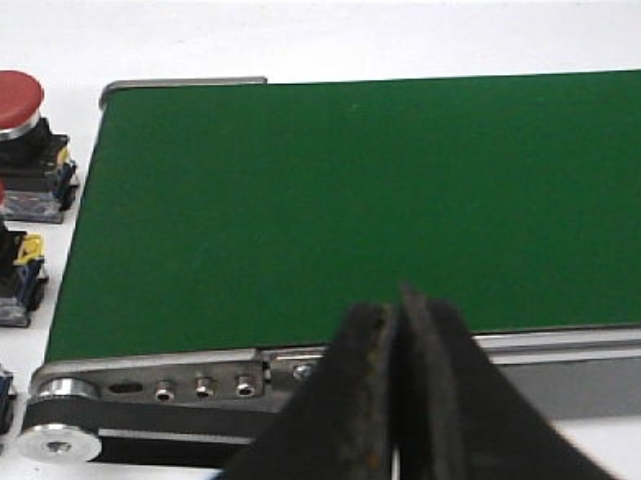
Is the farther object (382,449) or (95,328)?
(95,328)

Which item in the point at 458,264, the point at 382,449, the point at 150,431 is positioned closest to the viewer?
the point at 382,449

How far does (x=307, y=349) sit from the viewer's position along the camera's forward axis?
301 mm

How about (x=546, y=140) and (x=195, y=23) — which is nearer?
(x=546, y=140)

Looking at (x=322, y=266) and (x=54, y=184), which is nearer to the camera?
(x=322, y=266)

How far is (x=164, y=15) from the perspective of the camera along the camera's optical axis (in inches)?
21.53

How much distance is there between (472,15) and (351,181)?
0.247 meters

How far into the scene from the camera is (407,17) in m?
0.542

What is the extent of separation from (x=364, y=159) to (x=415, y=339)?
0.848 feet

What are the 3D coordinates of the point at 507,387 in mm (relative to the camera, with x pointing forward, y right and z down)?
(89, 21, 16)

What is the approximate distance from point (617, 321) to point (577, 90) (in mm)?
135

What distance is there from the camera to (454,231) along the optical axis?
1.089ft

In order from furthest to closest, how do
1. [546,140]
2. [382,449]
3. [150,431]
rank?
1. [546,140]
2. [150,431]
3. [382,449]

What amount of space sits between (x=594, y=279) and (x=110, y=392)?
0.614ft

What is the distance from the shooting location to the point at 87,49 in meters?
0.525

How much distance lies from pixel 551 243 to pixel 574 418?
0.081 m

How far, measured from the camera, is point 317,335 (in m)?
0.304

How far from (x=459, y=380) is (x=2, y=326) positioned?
0.345 m

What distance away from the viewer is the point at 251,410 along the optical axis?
1.012 feet

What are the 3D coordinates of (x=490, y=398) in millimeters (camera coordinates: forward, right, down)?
(87, 18, 17)

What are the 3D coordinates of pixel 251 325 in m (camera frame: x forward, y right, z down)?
(0.307, -0.025, 0.031)

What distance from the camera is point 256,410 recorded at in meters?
0.313

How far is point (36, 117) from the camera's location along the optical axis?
392mm
